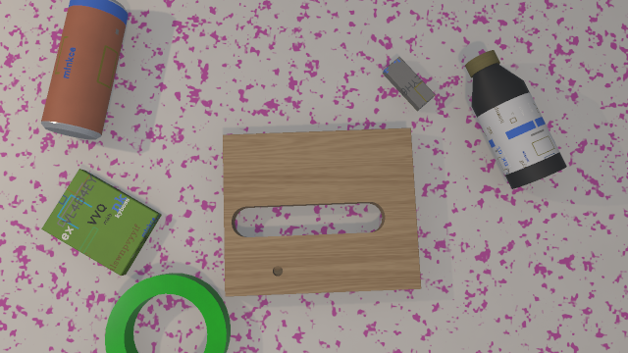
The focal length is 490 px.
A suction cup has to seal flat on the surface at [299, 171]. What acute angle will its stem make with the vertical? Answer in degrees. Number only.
0

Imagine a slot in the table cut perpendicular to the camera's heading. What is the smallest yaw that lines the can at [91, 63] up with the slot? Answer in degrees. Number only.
81

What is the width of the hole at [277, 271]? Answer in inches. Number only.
0.4

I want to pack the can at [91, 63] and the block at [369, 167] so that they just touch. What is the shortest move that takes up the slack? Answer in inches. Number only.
4.5

